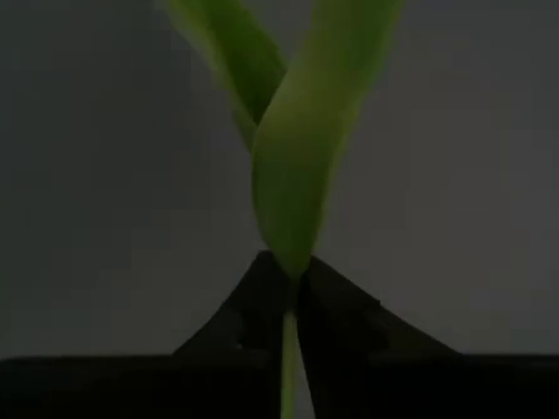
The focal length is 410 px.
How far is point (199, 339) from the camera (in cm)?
6.0
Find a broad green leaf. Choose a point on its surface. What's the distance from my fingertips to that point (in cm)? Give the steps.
Where the fingertips would meet: pixel (290, 269), depth ≈ 11.0 cm
Broad green leaf: pixel (216, 21), depth ≈ 12.5 cm
Forward = object depth - fingertip depth = 12.5 - 11.0 = 1.5 cm
Right of the fingertips ≈ -2.2 cm
Down from the fingertips ≈ -7.4 cm
Distance = √(forward² + right² + down²) = √(1.5² + (-2.2)² + (-7.4)²) = 7.9 cm
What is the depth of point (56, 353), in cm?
13.6
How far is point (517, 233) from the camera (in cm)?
19.7
